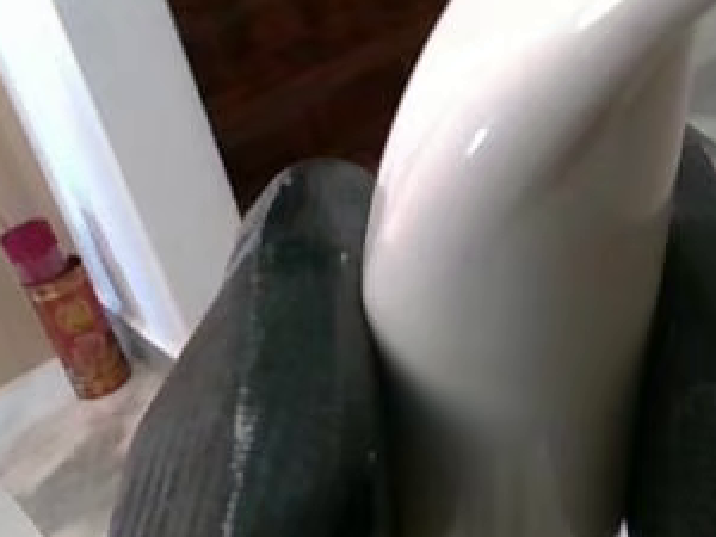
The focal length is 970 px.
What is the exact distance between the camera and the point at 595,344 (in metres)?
0.062

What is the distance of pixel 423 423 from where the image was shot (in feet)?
0.227

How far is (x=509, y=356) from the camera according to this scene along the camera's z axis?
0.062 metres

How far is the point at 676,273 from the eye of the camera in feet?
0.212

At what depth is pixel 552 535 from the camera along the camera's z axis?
0.248 ft

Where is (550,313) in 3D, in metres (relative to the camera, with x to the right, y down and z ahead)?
(0.012, 0.003, 0.060)

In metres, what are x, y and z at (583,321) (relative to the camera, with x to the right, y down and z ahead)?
(0.014, 0.003, 0.060)

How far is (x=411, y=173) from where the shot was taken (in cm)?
6.0

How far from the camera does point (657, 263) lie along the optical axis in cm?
6.2

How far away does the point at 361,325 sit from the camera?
0.067 meters

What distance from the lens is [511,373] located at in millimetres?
63
